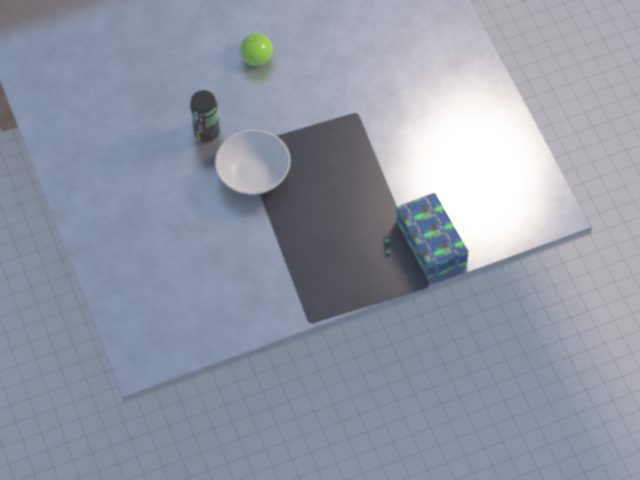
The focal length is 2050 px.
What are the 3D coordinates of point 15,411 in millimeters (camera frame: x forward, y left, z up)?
(5263, 783, -441)

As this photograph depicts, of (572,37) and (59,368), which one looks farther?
(572,37)

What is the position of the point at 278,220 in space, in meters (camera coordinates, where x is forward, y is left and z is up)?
(4.788, 0.097, 0.046)

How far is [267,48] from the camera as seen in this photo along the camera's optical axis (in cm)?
495.9

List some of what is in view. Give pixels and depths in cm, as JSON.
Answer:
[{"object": "jar", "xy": [204, 115], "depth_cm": 479.7}]

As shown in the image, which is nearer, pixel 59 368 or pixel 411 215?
pixel 411 215

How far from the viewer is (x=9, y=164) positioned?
5634 mm

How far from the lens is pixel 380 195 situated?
4.817 metres

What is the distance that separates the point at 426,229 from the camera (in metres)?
4.693

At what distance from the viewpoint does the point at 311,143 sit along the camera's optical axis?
4892 mm

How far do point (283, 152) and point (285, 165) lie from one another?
0.111 feet

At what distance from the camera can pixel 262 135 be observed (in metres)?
4.852

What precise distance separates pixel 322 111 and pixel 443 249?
50.9 centimetres

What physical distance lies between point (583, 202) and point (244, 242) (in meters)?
1.189

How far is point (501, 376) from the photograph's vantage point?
528.9 cm

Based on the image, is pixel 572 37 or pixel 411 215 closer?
pixel 411 215

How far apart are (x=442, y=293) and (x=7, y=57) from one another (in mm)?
1299

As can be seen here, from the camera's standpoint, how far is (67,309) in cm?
540.7
